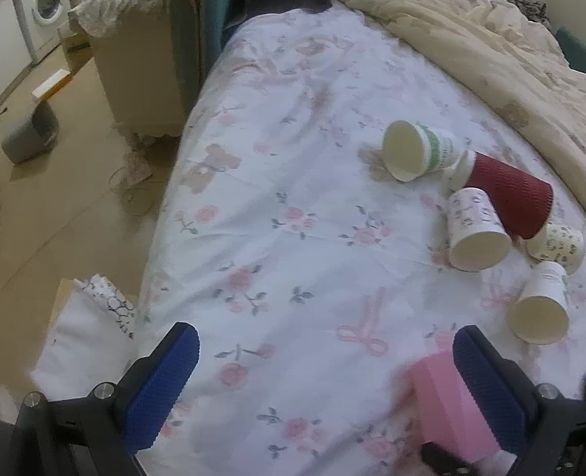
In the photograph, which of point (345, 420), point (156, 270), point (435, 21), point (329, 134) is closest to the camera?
point (345, 420)

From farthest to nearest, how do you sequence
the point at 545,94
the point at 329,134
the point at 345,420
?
the point at 545,94 → the point at 329,134 → the point at 345,420

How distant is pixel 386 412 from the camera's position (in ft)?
0.68

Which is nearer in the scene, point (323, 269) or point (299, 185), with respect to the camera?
point (323, 269)

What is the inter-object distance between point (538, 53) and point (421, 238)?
39.61 inches

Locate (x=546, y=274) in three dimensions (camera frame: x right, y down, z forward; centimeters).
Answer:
(27.4, 4.0, 24.0)

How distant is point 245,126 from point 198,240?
156 millimetres

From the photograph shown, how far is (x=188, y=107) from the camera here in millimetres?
506

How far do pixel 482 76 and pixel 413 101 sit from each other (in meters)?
0.19

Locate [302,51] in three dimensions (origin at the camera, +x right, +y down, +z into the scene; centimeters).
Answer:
(0.8, -32.1, 44.7)

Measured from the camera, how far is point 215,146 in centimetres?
31.1

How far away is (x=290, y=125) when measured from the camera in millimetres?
348

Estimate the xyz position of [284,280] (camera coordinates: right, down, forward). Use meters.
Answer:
(-0.007, 0.036, 0.255)

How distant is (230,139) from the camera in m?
0.32

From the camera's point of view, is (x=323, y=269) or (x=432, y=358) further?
(x=323, y=269)

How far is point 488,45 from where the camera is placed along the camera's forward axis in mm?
526

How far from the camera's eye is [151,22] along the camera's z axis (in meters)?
0.48

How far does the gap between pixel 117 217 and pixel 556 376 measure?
3.508ft

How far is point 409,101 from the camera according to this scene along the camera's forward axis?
0.43 meters

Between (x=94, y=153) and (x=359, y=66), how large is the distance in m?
1.01

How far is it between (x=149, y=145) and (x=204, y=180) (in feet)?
2.75

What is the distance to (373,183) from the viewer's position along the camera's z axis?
0.33m

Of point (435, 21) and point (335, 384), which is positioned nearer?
point (335, 384)
